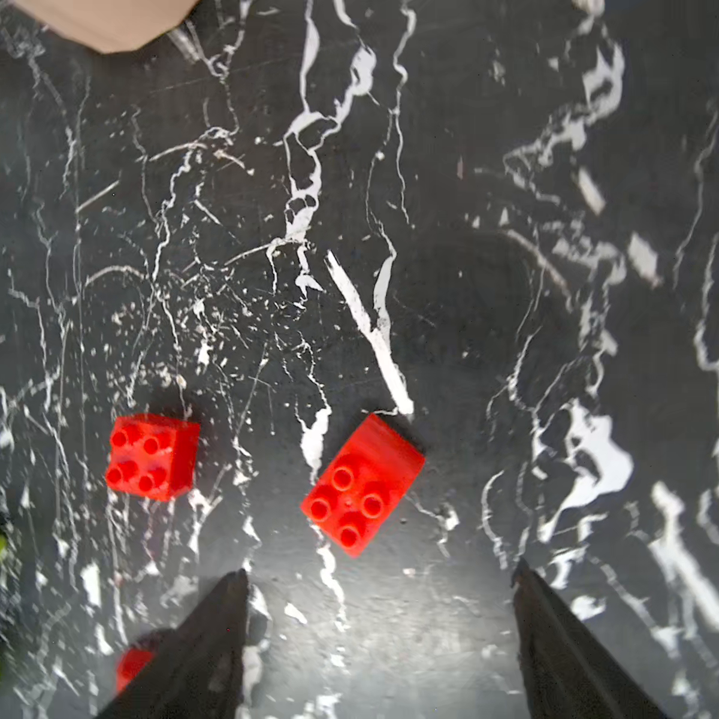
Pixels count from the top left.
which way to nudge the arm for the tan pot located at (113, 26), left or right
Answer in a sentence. From the hand's current position, the tan pot located at (113, 26) is to the left.
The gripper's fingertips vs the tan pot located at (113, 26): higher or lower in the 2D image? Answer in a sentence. The gripper's fingertips are lower in the 2D image.
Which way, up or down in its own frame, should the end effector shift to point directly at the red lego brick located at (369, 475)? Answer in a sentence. In the end effector's frame, the vertical direction toward the red lego brick located at (369, 475) is down.
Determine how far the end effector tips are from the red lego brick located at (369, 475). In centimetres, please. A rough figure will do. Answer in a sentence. Measured from the fingertips, the red lego brick located at (369, 475) is 8 centimetres away.
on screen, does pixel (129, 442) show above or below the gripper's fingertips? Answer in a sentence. In the image, pixel (129, 442) is above the gripper's fingertips.
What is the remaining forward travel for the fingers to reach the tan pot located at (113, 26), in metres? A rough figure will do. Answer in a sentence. The approach depth from the fingertips to the tan pot located at (113, 26) is about 0.17 metres.
